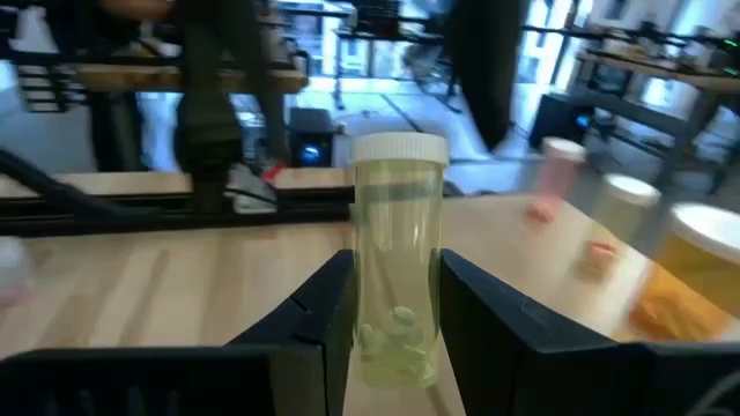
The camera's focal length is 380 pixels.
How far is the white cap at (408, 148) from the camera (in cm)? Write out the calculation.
Physical size: about 2.5 cm
Endpoints: (353, 147), (447, 149)
Size in pixels = sqrt((447 - 353)^2 + (149 - 147)^2) = 94 px
Depth = focal length * physical size / size in pixels = 380 * 2.5 / 94 = 10.1 cm
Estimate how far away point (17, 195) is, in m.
0.51
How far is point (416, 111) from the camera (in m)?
3.87
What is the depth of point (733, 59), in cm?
244.2
